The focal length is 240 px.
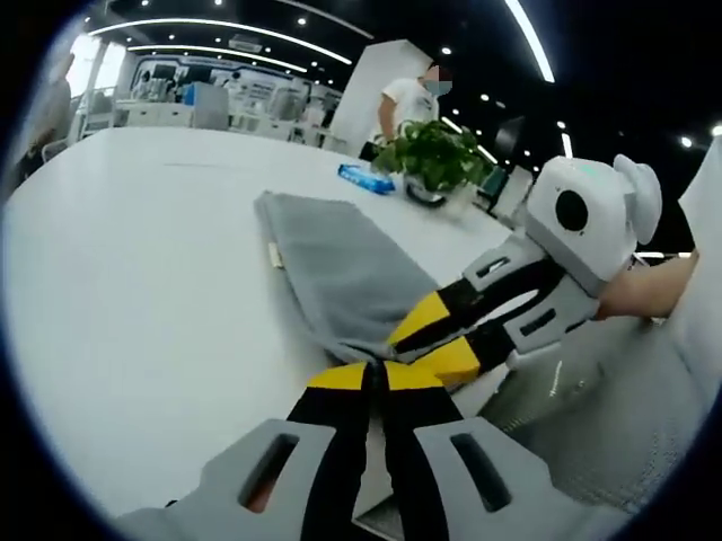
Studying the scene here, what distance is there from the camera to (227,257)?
0.21 meters

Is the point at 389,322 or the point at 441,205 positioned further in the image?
the point at 441,205

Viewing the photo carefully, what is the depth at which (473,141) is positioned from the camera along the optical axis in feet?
2.26

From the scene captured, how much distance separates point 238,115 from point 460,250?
277.5cm

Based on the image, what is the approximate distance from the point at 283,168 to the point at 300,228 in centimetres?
37.0

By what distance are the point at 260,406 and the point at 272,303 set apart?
3.59 inches

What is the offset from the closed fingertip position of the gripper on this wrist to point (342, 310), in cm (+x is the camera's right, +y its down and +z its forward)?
(-1.9, -1.3, 6.1)

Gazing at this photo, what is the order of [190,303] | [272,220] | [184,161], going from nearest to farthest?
[190,303] → [272,220] → [184,161]

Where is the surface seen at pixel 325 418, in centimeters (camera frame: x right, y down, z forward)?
(-1.4, 5.1, 6.5)

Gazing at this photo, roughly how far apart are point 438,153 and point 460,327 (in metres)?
0.67

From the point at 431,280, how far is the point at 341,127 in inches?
150.54

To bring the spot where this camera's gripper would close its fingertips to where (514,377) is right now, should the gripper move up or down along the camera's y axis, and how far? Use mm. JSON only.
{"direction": "down", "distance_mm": 81}

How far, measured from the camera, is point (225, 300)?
16.4cm

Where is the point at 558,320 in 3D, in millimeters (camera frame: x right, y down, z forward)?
(110, 33, 104)

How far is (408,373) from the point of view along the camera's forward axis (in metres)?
0.10

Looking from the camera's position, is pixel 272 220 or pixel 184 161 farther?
pixel 184 161

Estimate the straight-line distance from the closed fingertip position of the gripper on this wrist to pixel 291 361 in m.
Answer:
0.06

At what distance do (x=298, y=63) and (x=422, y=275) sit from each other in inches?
239.47

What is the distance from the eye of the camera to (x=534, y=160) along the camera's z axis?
3879 millimetres

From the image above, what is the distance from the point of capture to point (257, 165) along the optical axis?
1.639 ft

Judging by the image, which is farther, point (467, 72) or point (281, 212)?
point (467, 72)

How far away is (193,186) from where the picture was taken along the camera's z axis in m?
0.29

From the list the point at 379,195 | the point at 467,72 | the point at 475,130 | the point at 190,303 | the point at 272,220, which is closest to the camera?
the point at 190,303

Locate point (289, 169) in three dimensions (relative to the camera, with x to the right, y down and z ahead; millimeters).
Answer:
(-205, -239, 555)

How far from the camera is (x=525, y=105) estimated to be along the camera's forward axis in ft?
9.85

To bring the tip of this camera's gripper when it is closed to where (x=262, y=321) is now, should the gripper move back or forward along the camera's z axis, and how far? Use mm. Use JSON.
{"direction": "forward", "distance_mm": 42}

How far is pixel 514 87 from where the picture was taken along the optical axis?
2.73 meters
